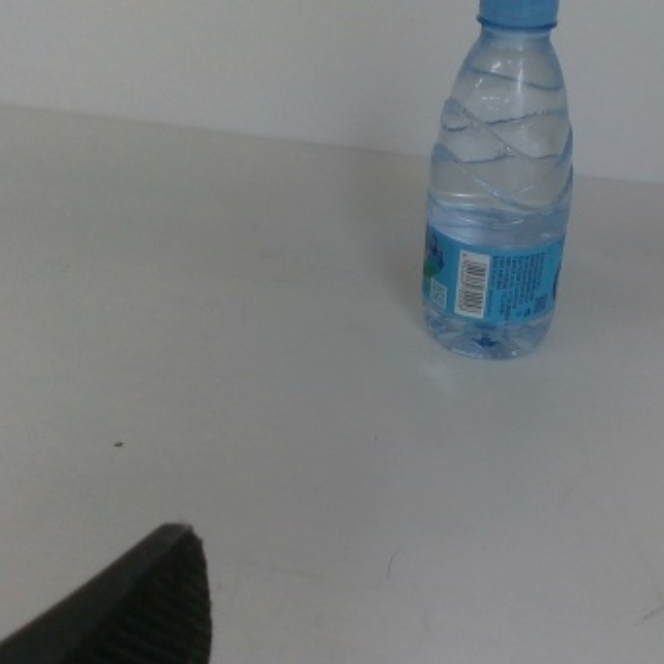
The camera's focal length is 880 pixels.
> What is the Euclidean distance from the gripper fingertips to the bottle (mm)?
280 mm
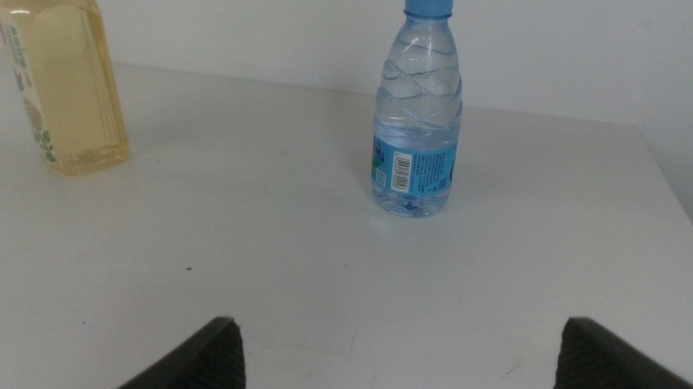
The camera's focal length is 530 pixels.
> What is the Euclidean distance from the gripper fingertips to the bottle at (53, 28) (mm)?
382 mm
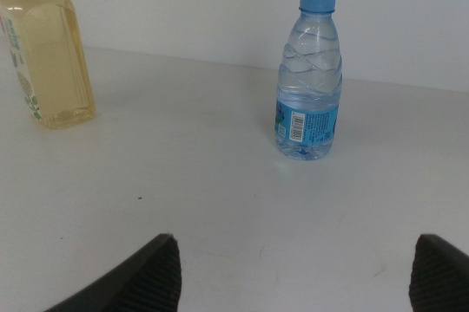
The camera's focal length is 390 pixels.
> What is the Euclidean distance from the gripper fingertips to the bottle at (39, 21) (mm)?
385 mm
